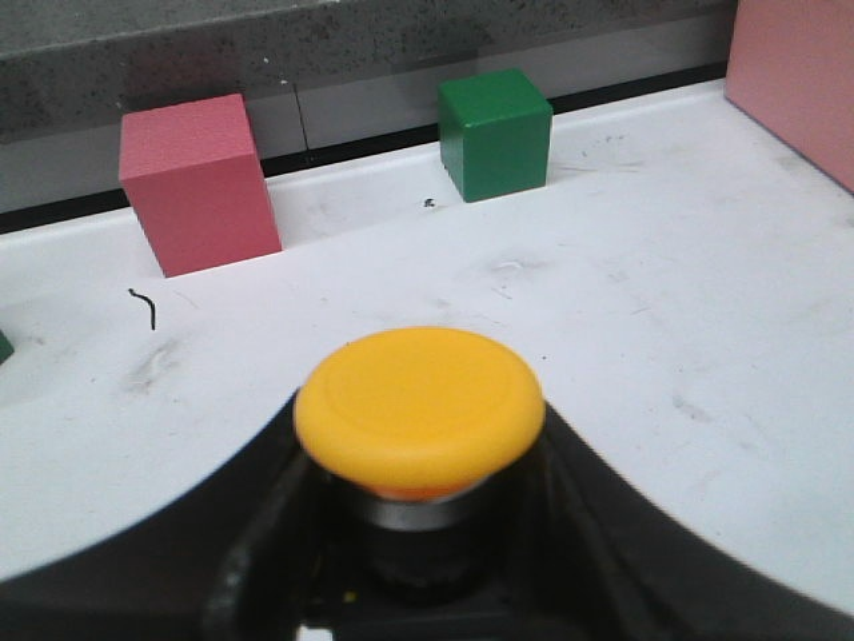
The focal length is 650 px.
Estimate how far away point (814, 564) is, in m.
0.212
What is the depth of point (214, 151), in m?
0.301
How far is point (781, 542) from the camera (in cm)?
21.8
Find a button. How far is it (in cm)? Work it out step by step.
Position in the image: (414, 413)
Edges: (295, 413), (543, 413)
Size in the image = 543 - 295 = 248 px
True size ≈ 3.7 cm
Distance from the camera = focal length × true size / size in the image = 650 × 3.7 / 248 = 9.7 cm
